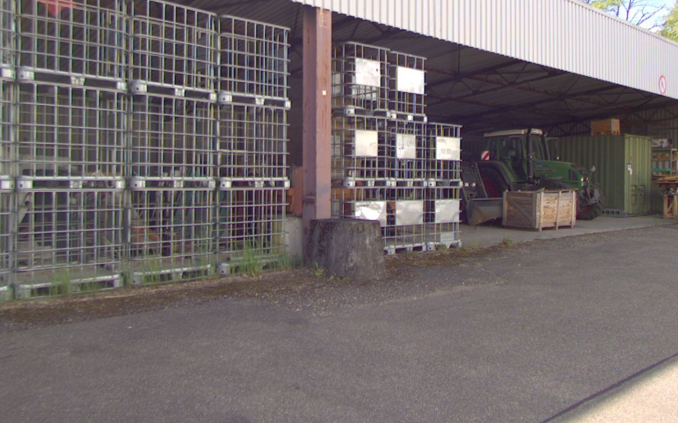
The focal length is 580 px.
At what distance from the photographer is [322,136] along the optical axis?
8910mm

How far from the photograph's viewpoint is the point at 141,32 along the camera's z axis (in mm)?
6878

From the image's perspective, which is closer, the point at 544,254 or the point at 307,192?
the point at 307,192

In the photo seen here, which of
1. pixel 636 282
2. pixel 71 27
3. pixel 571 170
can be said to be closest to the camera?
pixel 71 27

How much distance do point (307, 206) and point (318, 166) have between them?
2.08 ft

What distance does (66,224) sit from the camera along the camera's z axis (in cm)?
649

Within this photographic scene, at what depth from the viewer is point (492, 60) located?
19.7m

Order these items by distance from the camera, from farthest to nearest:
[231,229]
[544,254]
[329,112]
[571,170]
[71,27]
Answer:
1. [571,170]
2. [544,254]
3. [231,229]
4. [329,112]
5. [71,27]

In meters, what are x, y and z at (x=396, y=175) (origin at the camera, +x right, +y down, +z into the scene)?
(1.03, -0.64, 10.57)

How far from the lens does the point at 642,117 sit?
30652mm

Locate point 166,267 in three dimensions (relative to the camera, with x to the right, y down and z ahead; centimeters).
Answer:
(-222, 69, 740)

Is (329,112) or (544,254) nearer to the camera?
(329,112)

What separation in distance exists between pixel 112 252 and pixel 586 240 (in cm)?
1030

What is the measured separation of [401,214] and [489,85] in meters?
15.2

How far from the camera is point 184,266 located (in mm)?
7481

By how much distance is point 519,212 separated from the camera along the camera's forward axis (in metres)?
15.3

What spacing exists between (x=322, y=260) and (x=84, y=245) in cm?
336

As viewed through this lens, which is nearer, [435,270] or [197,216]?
[197,216]

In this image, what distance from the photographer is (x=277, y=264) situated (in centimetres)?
833

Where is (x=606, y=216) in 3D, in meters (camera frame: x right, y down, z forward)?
(9.09, 0.12, 20.28)

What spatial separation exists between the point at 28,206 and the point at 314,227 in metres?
3.80

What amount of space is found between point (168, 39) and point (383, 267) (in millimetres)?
4407

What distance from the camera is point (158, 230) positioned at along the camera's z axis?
27.2 ft
